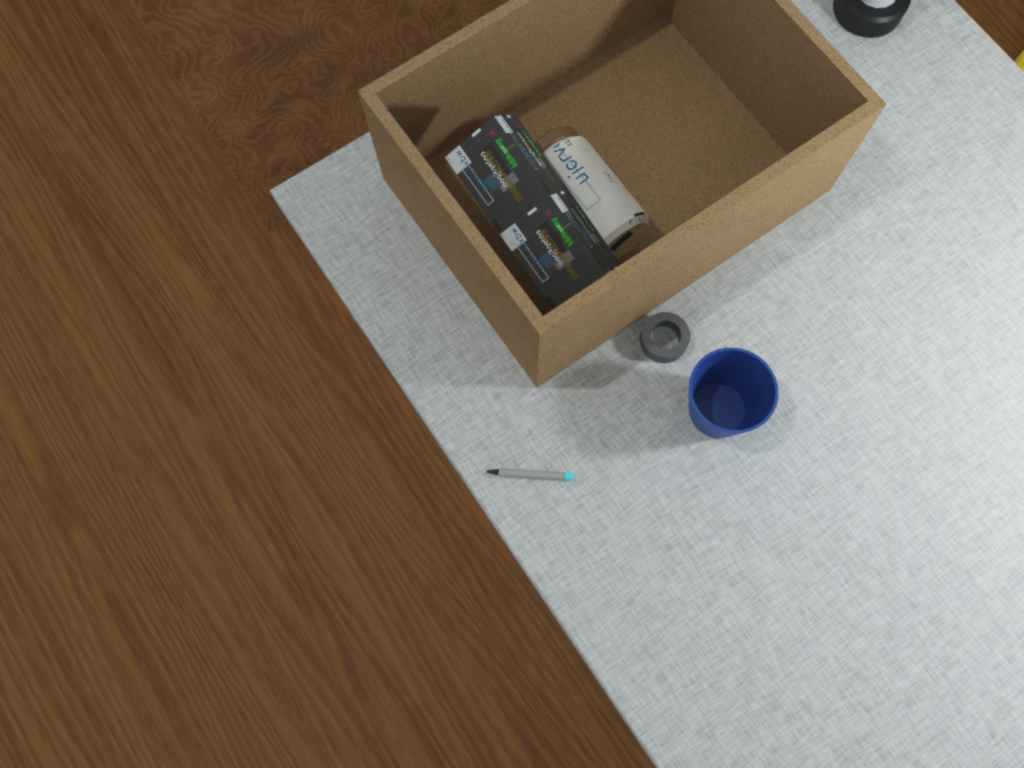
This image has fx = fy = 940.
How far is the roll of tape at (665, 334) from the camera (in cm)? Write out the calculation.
Real span ~ 5.4 cm
Opposite edges: (665, 312), (665, 362)
Span in the image = 362 - 312 = 50 px
Distance = focal length * real span / span in the image = 940 * 5.4 / 50 = 101.5 cm
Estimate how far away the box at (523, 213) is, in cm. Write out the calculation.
Real span ~ 8.2 cm
Opposite edges: (498, 232), (564, 185)
Span in the image = sqrt((564 - 498)**2 + (232 - 185)**2) = 81 px
Distance = focal length * real span / span in the image = 940 * 8.2 / 81 = 95.2 cm
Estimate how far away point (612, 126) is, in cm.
106.7
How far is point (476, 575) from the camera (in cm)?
162.2
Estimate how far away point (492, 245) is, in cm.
102.7
